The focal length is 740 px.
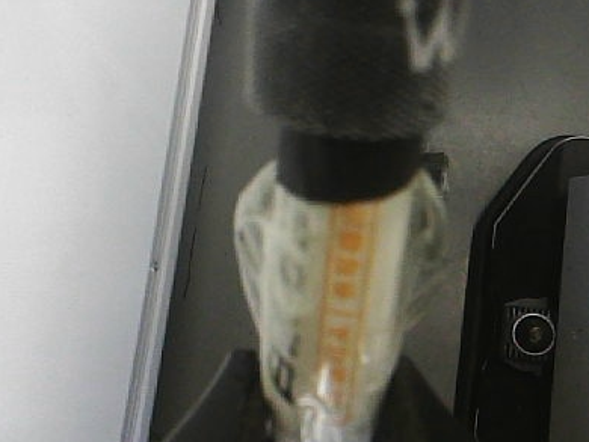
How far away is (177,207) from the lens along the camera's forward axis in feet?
1.38

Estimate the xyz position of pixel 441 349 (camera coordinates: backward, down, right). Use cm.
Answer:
(-104.3, 18.3, 21.0)

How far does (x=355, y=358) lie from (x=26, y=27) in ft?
1.00

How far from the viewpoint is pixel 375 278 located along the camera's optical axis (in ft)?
0.27

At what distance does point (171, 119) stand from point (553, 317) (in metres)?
0.59

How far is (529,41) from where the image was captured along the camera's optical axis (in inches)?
43.25

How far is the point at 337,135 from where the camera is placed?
0.239 ft

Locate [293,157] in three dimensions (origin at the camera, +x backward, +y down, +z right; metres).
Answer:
(-0.078, -0.007, 0.000)

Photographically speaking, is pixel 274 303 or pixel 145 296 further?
pixel 145 296

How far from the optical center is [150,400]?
41.1 centimetres

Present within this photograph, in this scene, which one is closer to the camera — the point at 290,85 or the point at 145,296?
the point at 290,85

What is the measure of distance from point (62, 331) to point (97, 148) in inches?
3.63

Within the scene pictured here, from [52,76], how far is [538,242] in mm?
697

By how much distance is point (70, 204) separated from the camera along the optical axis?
367 mm

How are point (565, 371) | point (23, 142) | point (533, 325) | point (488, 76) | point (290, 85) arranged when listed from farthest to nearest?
point (488, 76)
point (533, 325)
point (565, 371)
point (23, 142)
point (290, 85)

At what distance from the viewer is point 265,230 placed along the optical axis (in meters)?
0.09

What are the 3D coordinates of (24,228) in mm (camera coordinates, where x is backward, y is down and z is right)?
(-348, 4, -124)

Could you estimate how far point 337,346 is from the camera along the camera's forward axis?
87mm

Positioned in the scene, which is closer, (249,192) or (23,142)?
(249,192)

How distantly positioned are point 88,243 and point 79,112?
6.5 cm

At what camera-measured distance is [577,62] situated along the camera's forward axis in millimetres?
1085

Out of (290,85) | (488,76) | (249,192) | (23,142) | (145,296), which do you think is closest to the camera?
(290,85)
